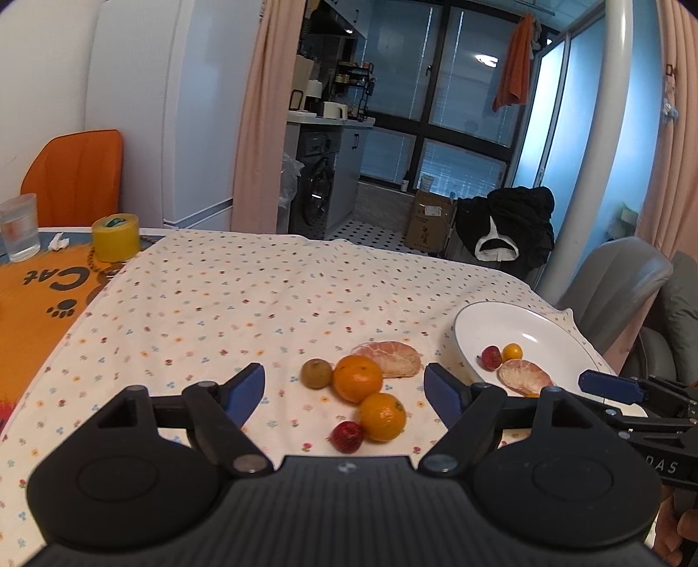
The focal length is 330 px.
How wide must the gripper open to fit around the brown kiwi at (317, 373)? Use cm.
2.8

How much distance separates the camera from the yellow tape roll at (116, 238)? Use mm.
376

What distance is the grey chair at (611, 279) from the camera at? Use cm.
90.6

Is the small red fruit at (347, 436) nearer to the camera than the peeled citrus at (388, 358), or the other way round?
small red fruit

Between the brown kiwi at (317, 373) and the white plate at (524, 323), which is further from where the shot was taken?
white plate

